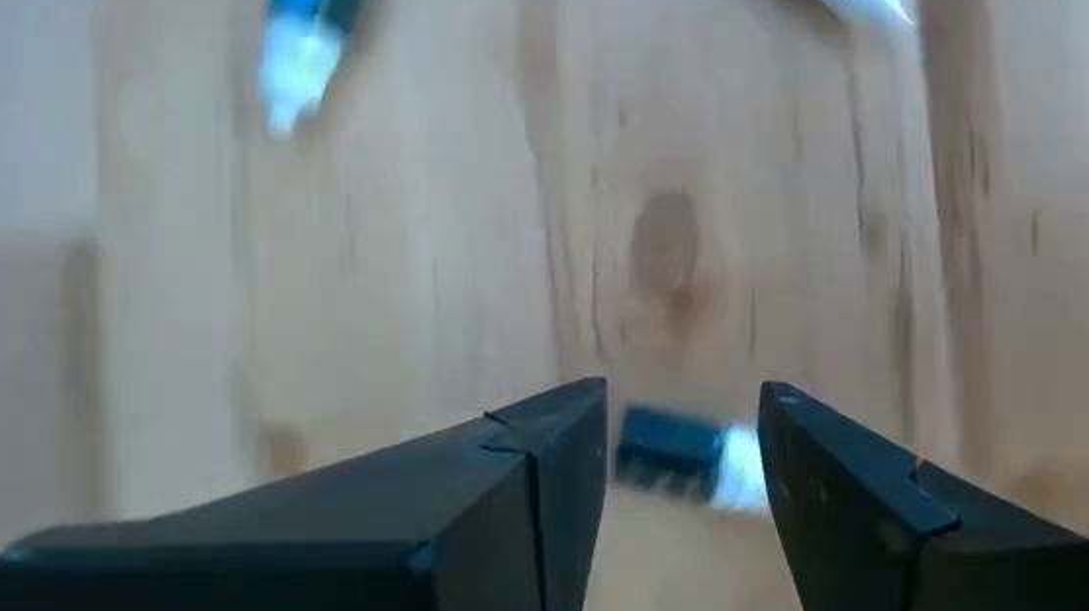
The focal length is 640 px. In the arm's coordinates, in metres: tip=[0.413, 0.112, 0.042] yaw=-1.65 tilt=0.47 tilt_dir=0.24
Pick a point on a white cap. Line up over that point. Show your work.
White cap: at (741, 470)
Going straight down, the gripper lands at: (706, 389)
Offset right in the picture ~ 0.009 m
Offset up in the picture ~ -0.019 m
Picture right, in the arm's axes = (cos(yaw), sin(yaw)) = (cos(-1.65), sin(-1.65)) = (-0.079, -0.997)
Picture up, in the arm's axes = (-sin(yaw), cos(yaw)) = (0.997, -0.079)
Move = offset right * picture right + offset up * picture up = 0.009 * (-0.079, -0.997) + (-0.019) * (0.997, -0.079) = (-0.020, -0.007) m
Target = tip + move = (0.413, 0.112) + (-0.020, -0.007) = (0.393, 0.105) m
Length of the move = sqrt((-0.020)**2 + (-0.007)**2) = 0.021 m
Lined up already (within 0.02 m)? 0.021 >= 0.02, so no
